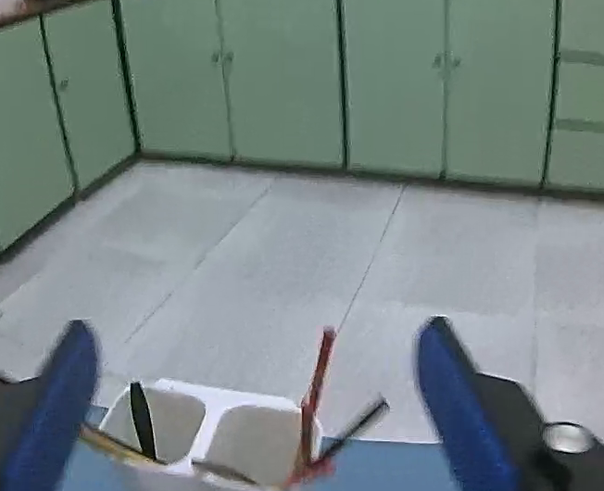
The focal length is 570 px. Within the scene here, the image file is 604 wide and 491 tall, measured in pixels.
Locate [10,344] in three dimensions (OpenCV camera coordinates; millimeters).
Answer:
(-782, 288, 1389)

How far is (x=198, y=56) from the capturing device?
2086 millimetres

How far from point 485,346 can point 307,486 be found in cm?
108.0

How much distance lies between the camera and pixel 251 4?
190.8 centimetres

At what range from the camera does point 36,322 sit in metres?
1.479

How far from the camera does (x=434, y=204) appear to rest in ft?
6.416

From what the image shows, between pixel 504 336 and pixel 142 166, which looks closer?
pixel 504 336

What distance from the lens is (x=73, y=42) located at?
1901 millimetres

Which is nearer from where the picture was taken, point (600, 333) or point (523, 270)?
point (600, 333)

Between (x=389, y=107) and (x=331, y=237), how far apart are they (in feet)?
1.720

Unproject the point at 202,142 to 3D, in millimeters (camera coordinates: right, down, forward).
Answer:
(-410, -424, 2296)

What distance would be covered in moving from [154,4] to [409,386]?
5.566ft

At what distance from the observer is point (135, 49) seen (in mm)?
2163

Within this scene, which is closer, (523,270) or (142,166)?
(523,270)

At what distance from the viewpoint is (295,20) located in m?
1.888

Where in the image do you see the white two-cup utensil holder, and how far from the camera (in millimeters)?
[225, 484], 340 millimeters

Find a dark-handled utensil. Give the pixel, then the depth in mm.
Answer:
(144, 421), 398 mm

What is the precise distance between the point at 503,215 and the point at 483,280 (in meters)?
0.400

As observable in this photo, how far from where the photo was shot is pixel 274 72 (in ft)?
6.639
